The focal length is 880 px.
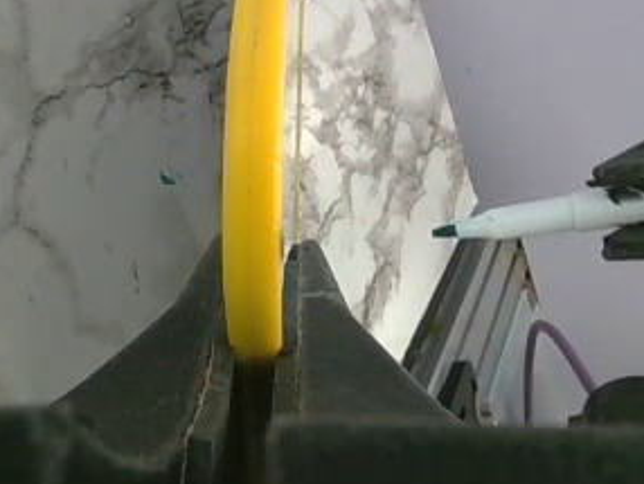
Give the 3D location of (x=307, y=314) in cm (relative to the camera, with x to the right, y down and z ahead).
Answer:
(-0.2, 0.8, 10.6)

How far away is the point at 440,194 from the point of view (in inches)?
23.24

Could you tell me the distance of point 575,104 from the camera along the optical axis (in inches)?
26.30

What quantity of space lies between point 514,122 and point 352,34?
243mm

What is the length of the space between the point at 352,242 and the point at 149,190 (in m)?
0.169

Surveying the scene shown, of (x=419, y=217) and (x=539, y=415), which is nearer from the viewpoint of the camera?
(x=419, y=217)

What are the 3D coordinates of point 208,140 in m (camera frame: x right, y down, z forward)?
(-0.043, -0.038, 0.328)

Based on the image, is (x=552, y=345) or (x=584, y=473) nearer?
(x=584, y=473)

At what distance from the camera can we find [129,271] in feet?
0.898

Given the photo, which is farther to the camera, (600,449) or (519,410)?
(519,410)

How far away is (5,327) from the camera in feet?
0.735

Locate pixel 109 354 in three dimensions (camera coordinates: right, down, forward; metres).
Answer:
(-0.062, 0.032, 0.260)

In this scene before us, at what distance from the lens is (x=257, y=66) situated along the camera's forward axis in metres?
0.088

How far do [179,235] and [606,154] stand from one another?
467 mm

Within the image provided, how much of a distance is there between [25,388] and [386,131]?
12.60 inches

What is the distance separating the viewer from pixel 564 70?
659 mm

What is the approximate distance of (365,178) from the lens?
471mm

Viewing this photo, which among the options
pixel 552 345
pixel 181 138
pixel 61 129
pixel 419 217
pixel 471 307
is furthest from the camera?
pixel 552 345

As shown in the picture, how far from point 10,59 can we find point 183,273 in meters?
0.096

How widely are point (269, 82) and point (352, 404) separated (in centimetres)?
3.2

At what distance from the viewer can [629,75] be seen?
64.6cm

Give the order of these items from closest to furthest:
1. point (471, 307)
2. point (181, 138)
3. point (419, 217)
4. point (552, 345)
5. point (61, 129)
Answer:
point (61, 129) < point (181, 138) < point (419, 217) < point (471, 307) < point (552, 345)

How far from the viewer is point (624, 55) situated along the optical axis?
25.21 inches
